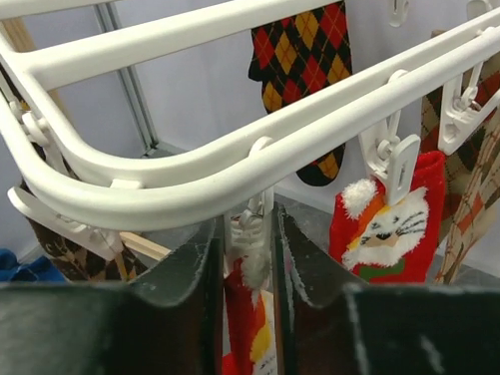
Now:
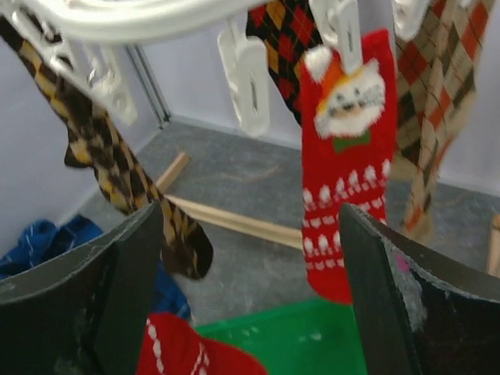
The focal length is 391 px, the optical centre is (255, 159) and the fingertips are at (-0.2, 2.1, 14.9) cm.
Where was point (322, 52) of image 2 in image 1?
[365, 185]
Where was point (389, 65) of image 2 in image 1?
[438, 190]
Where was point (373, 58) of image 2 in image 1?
[422, 186]
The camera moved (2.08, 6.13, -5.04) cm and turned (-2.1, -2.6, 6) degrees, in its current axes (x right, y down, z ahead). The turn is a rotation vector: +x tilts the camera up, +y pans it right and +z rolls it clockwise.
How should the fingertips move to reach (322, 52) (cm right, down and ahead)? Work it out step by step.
In image 1: (365, 185)
Lens distortion: small
Without the rotation = (365, 185) rotated by (2.1, 2.6, -6) degrees = (386, 158)
Parallax in y = 158 − 52 = 106 px
Pixels from centre = 158 − 159 = -1 px
Depth = (focal length × move down − pixels from centre × move ahead) ÷ parallax = (391 × 6.13 − (-1) × (-5.04)) ÷ 106 = (2396.83 − 5.04) ÷ 106 = 2391.79 ÷ 106 = 22.6 cm
Right of the camera = (x − centre x) × depth ÷ focal length = (322 − 255) × 22.6 ÷ 391 = 3.9 cm
Down from the camera = (y − centre y) × depth ÷ focal length = (52 − 159) × 22.6 ÷ 391 = -6.2 cm
From the fingertips = (right, down, depth) − fingertips = (3.9, -6.2, 22.6) − (-0.2, 2.1, 14.9) = (4.1, -8.3, 7.7) cm
Would closing now pinch that exact spot? no
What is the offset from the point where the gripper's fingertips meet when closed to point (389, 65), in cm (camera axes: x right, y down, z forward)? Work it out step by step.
In image 1: (438, 190)
Lens distortion: small
Without the rotation = (438, 190) rotated by (2.1, 2.6, -6) degrees = (461, 156)
Parallax in y = 156 − 65 = 91 px
Pixels from centre = 156 − 159 = -3 px
Depth = (focal length × move down − pixels from centre × move ahead) ÷ parallax = (391 × 6.13 − (-3) × (-5.04)) ÷ 91 = (2396.83 − 15.12) ÷ 91 = 2381.71 ÷ 91 = 26.2 cm
Right of the camera = (x − centre x) × depth ÷ focal length = (389 − 255) × 26.2 ÷ 391 = 9.0 cm
Down from the camera = (y − centre y) × depth ÷ focal length = (65 − 159) × 26.2 ÷ 391 = -6.3 cm
From the fingertips = (right, down, depth) − fingertips = (9.0, -6.3, 26.2) − (-0.2, 2.1, 14.9) = (9.2, -8.4, 11.3) cm
Would closing now pinch that exact spot? no
